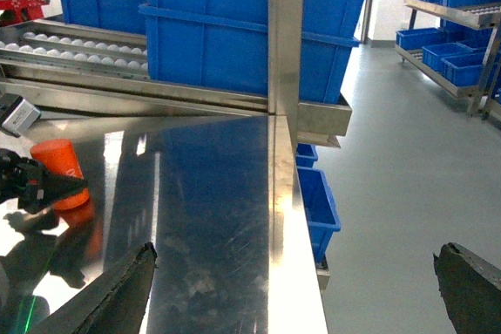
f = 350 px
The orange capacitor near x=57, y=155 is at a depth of 416 mm.
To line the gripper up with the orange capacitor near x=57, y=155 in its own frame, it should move 263 mm to the left and 119 mm down.
